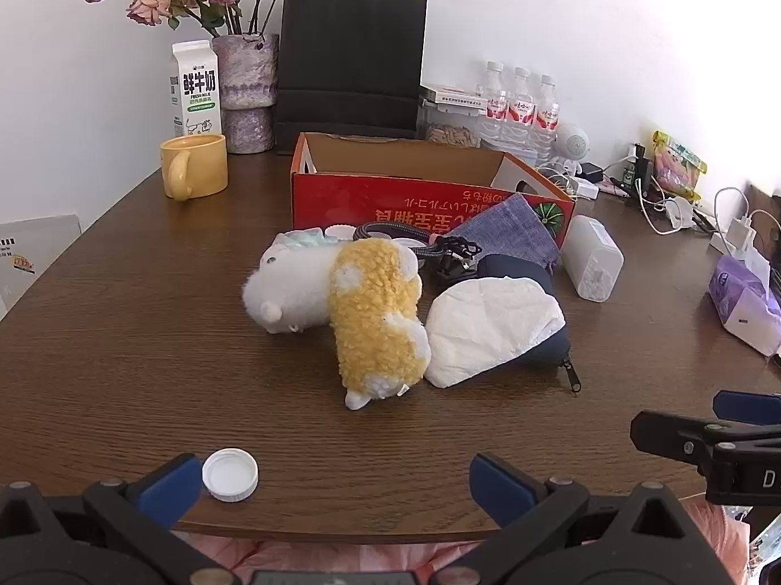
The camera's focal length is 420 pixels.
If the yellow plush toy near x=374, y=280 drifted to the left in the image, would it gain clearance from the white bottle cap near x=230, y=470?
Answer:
No.
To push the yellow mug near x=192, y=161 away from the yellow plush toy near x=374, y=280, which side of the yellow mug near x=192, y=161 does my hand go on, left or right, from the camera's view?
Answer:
Right.
